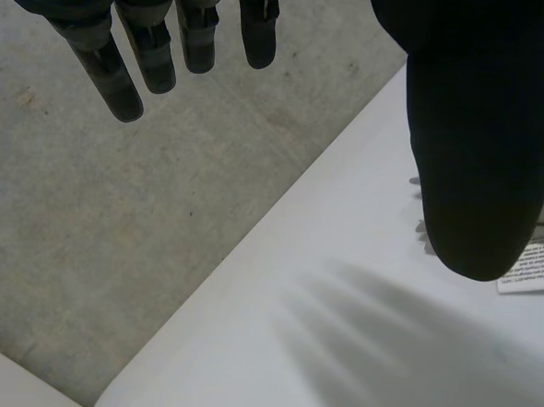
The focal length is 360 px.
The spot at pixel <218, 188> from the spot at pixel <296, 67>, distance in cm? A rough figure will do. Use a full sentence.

Going straight from the spot at pixel <218, 188> to the spot at pixel <296, 67> covers 27 cm.

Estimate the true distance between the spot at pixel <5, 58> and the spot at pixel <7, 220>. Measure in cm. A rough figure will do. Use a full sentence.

The Euclidean distance from the spot at pixel <5, 58> to the spot at pixel <7, 220> measures 25 cm.

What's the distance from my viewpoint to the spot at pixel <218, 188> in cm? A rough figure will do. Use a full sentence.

The depth of the spot at pixel <218, 188> is 65 cm.

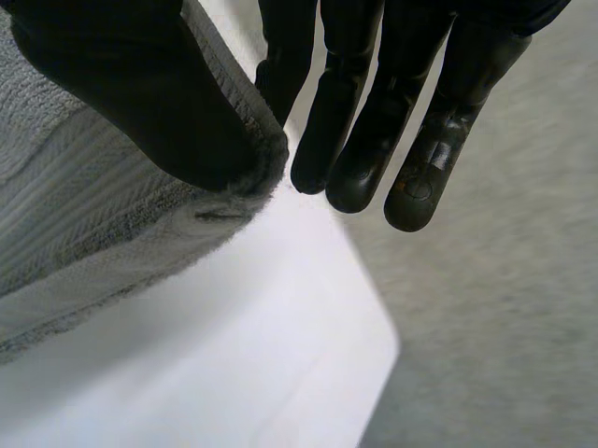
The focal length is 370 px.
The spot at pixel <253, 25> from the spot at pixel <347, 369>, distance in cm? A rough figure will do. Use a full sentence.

Going straight from the spot at pixel <253, 25> to the spot at pixel <347, 369> covers 64 cm.

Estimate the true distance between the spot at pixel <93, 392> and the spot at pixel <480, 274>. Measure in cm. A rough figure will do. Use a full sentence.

The Euclidean distance from the spot at pixel <93, 392> to the spot at pixel <480, 274> measures 58 cm.

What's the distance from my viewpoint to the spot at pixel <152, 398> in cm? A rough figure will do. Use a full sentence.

The depth of the spot at pixel <152, 398> is 32 cm.

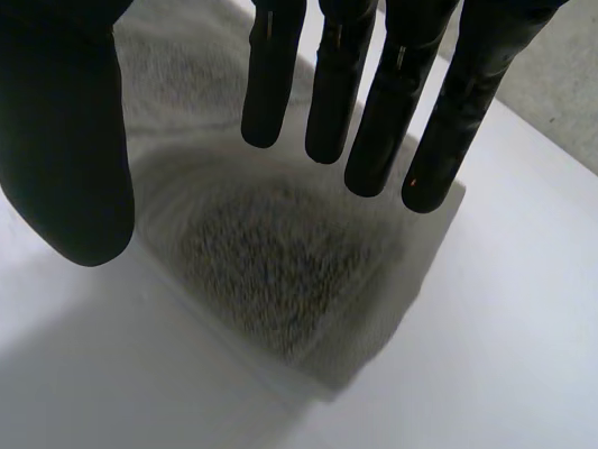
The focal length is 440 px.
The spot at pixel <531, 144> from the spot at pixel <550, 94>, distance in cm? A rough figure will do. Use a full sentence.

Going straight from the spot at pixel <531, 144> to the spot at pixel <550, 94> covers 8 cm.

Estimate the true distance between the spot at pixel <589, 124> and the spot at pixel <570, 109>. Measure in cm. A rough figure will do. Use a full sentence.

The Euclidean distance from the spot at pixel <589, 124> to the spot at pixel <570, 109> measures 3 cm.

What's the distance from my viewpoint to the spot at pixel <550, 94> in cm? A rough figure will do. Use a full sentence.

The depth of the spot at pixel <550, 94> is 54 cm.

